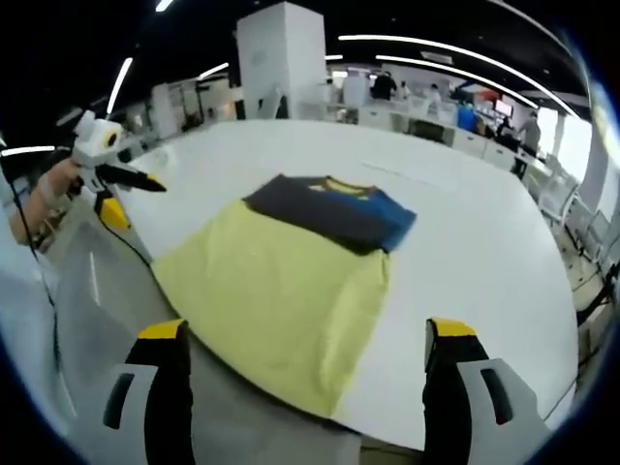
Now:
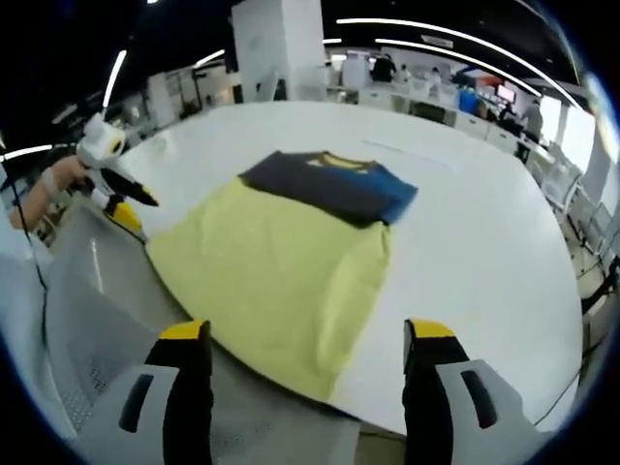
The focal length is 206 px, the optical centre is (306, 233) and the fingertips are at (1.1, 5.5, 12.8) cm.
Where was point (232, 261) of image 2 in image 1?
[237, 285]
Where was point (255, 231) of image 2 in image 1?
[258, 255]
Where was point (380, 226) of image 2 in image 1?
[380, 253]
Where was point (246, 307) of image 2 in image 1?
[250, 329]
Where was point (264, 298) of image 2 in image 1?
[268, 321]
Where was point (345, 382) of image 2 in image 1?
[347, 400]
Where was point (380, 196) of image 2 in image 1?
[380, 221]
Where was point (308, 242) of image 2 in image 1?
[311, 269]
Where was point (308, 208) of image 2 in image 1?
[310, 234]
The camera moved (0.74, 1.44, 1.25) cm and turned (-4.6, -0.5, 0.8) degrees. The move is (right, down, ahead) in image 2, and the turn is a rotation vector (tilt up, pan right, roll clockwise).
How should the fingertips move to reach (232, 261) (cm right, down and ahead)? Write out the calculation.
Match in image 1: (237, 285)
Lens distortion: too large to triangulate
Estimated depth ≈ 26.4 cm
Right of the camera ≈ -9.9 cm
Down from the camera ≈ 3.7 cm
From the fingertips = (right, down, depth) - fingertips = (-9.9, 3.7, 26.4) - (1.1, 5.5, 12.8) = (-11.0, -1.8, 13.6) cm
Is that point where the fingertips would close? no
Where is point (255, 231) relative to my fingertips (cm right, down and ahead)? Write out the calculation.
Match in image 1: (258, 255)
Lens distortion: small
With the camera's turn undone = (258, 255) rotated by (4.6, 0.5, -0.8) degrees = (260, 239)
Shift in y = 239 - 231 = 8 px, too small to triangulate
Estimated depth ≈ 30.3 cm
Right of the camera ≈ -7.7 cm
Down from the camera ≈ -0.4 cm
From the fingertips = (right, down, depth) - fingertips = (-7.7, -0.4, 30.3) - (1.1, 5.5, 12.8) = (-8.8, -5.9, 17.5) cm
Is that point where the fingertips would close? no
